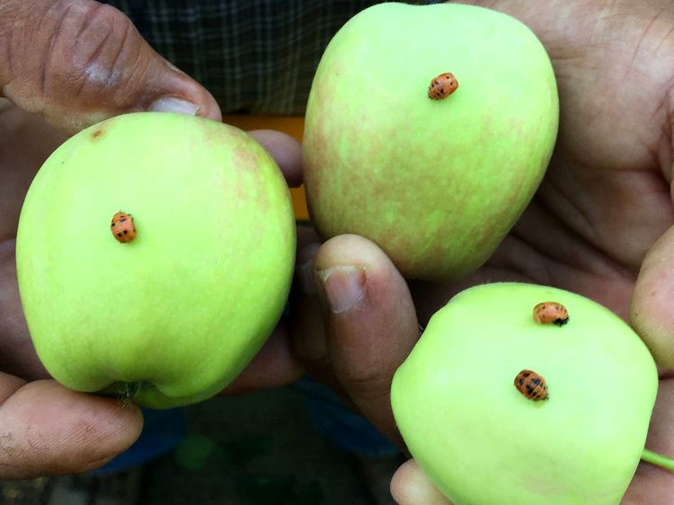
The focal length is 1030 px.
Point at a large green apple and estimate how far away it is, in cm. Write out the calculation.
Location: (170, 263)
Edge pixels: (94, 390), (218, 123)
Apparent span = √((218 - 94)² + (390 - 123)²) = 294 px
Real span ≈ 6.5 cm
Distance from the camera = focal length · real span / apparent span = 1030 · 6.5 / 294 = 22.8 cm
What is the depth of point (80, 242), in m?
0.22
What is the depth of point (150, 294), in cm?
22.2
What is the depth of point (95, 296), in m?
0.22
